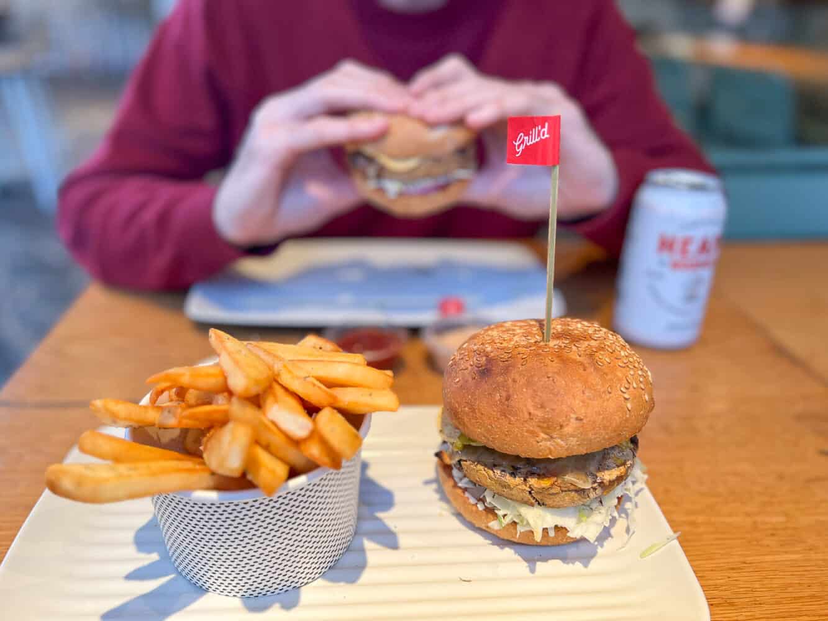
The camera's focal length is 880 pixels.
1. 50 mm of clearance, enough for the burger located at [542, 431]? (yes/no)
no
2. Identify whichever of the burger located at [542, 431] and the white tray located at [373, 284] lies farther from the camera.
white tray
3. Which one's nearer, the top bun located at [547, 389] or the pile of fries?
pile of fries
4. Next, the distance between the pile of fries located at [233, 423] and the white tray located at [373, 284]. In millimetres, please.
374
5. Need the bigger of the top bun located at [547, 389] and the white tray located at [373, 284].
white tray
6. What is the true length of the pile of fries, not its size in pixels? In millimetres, please.
165
